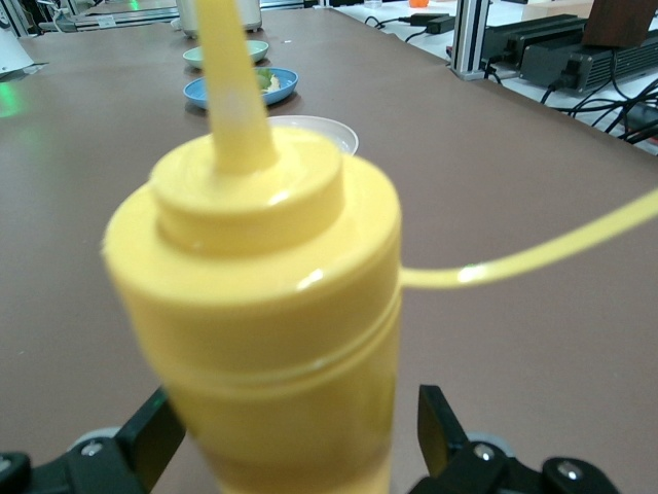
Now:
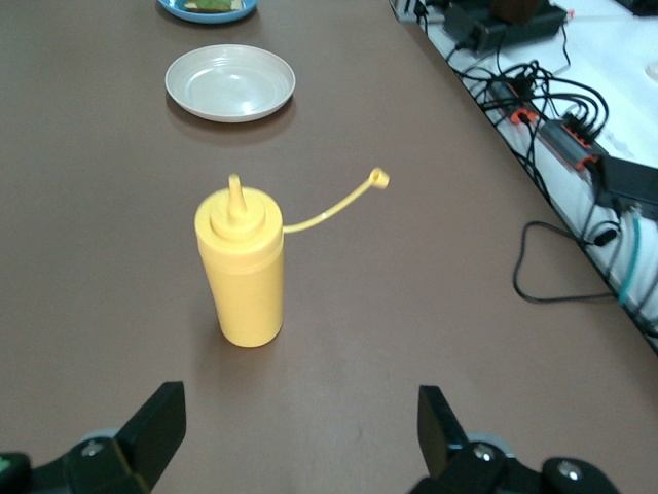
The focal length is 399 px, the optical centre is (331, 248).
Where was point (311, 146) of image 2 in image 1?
hidden
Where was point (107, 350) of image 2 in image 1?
out of view
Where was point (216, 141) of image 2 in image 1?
hidden
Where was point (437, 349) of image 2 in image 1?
out of view
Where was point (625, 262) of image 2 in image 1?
out of view
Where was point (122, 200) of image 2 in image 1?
[96, 327]
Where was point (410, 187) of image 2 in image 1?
[586, 252]
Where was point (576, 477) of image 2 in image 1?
on the gripper
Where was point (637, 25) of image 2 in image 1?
out of view
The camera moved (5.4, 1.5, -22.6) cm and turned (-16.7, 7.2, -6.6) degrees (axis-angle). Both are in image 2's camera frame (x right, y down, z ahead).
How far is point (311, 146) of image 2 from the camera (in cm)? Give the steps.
In image 1: hidden, so can't triangulate
Estimated depth ~ 57.6 cm
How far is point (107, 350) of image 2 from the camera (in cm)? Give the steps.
In image 1: out of view, so can't triangulate
Estimated depth ~ 37.8 cm
